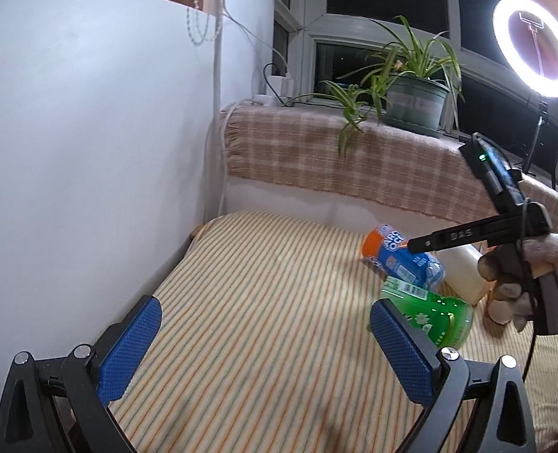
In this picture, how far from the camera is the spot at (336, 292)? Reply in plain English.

The camera sees the spot at (336, 292) at a depth of 31.6 centimetres.

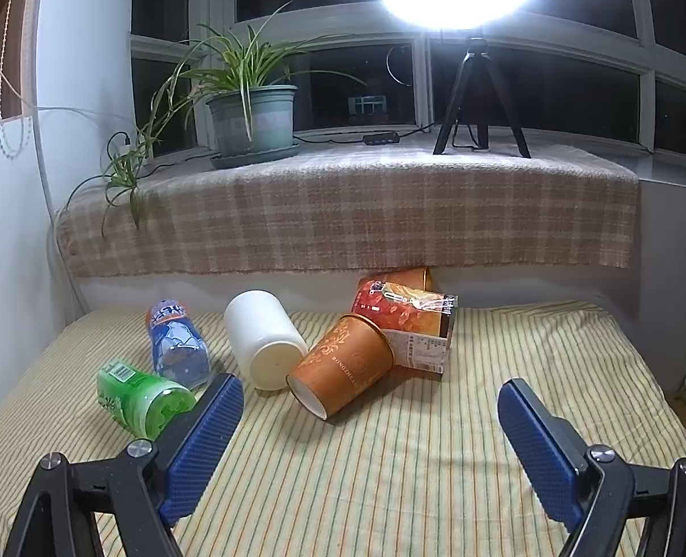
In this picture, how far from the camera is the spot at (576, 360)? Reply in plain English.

The camera sees the spot at (576, 360) at a depth of 31.2 centimetres.

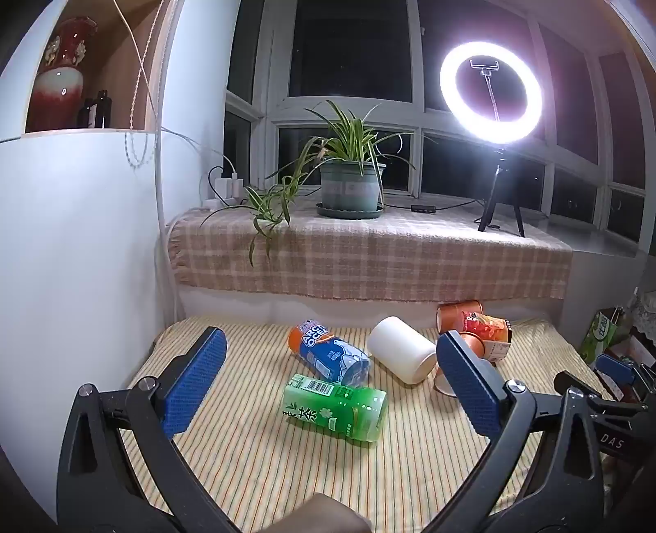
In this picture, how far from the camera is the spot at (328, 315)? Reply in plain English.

The camera sees the spot at (328, 315) at a depth of 48.1 centimetres.

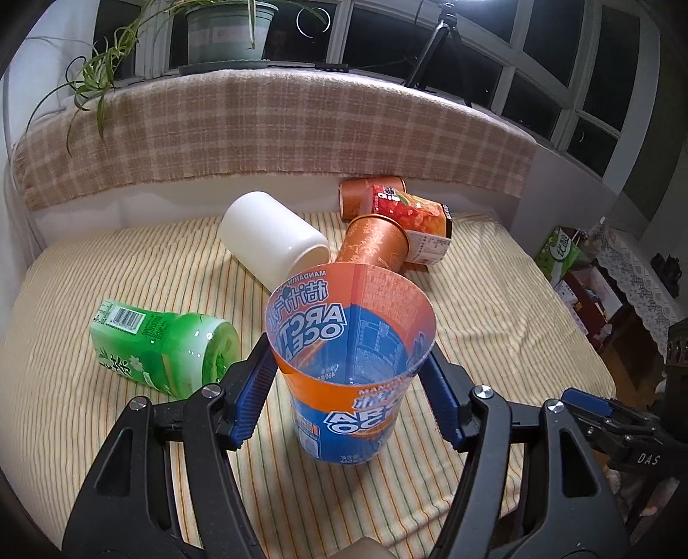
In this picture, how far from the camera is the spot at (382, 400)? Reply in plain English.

The camera sees the spot at (382, 400) at a depth of 9.2 centimetres.

